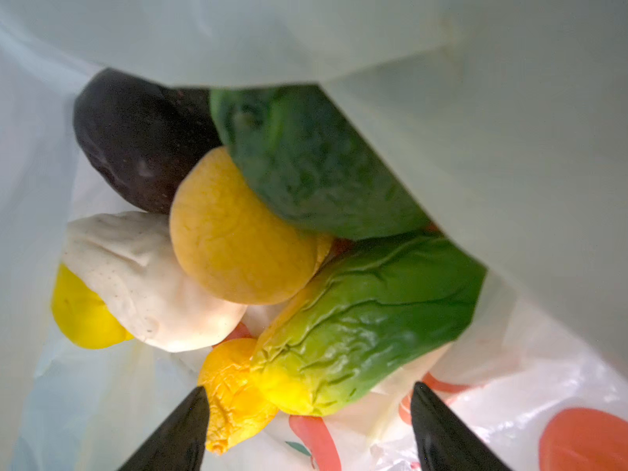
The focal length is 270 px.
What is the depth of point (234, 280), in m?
0.097
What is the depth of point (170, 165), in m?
0.105
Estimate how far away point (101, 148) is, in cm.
10.6
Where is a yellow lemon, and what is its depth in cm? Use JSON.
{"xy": [230, 228], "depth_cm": 9.2}
